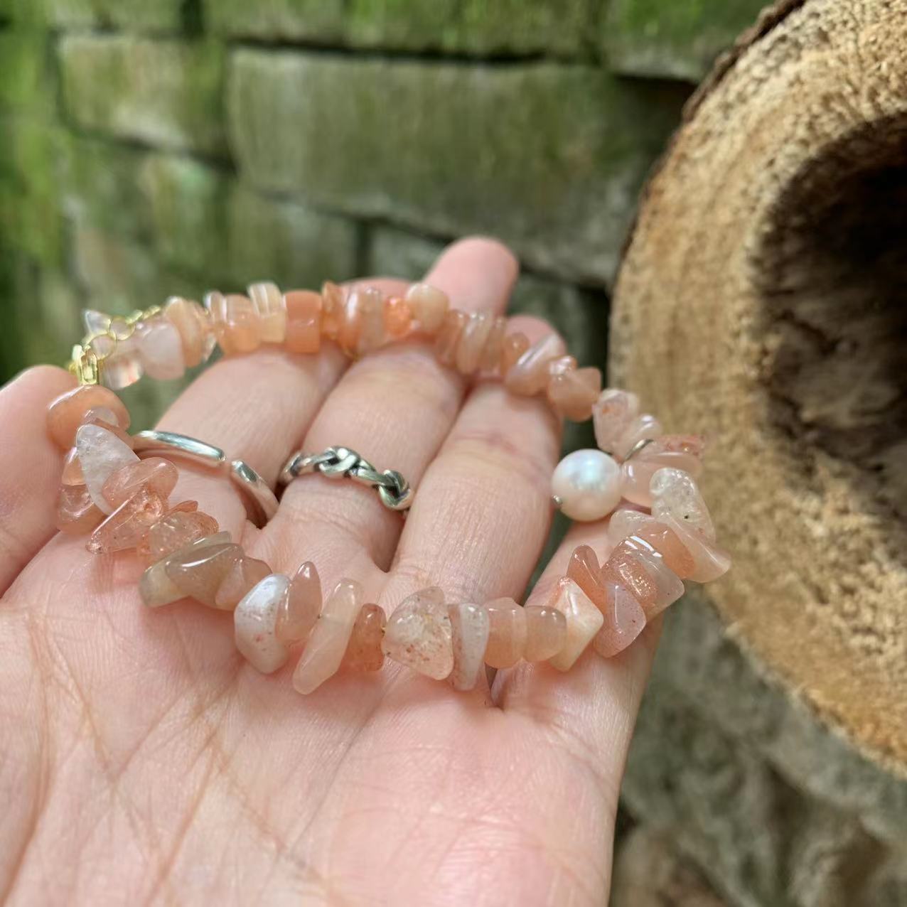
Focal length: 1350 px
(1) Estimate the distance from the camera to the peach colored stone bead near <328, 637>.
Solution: 15.1cm.
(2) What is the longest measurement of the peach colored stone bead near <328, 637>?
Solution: 1.4cm.
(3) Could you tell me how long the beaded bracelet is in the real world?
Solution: 8.3cm.
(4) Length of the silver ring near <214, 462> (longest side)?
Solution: 2.0cm.
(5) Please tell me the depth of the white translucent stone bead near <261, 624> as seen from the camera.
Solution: 15.1cm.
